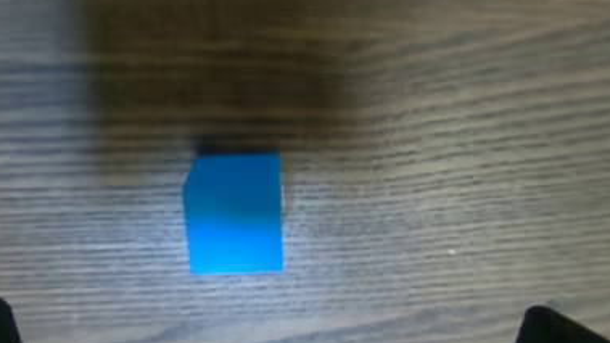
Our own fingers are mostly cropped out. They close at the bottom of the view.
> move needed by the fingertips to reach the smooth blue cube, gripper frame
Estimate: 1.0 cm left, 0.4 cm up and 4.9 cm forward.
